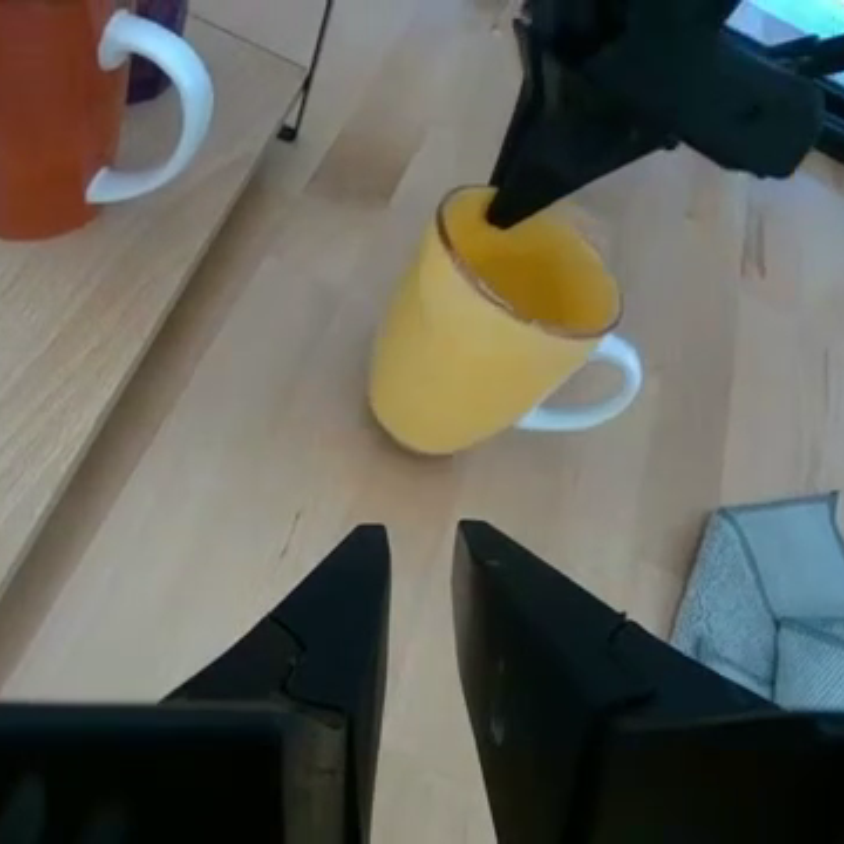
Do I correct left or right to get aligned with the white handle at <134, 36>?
left
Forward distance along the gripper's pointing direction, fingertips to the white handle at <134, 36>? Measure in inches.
7.1
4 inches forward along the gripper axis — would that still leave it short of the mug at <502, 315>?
Yes.
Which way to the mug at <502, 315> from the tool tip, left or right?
right
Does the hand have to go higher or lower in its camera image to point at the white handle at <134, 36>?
up
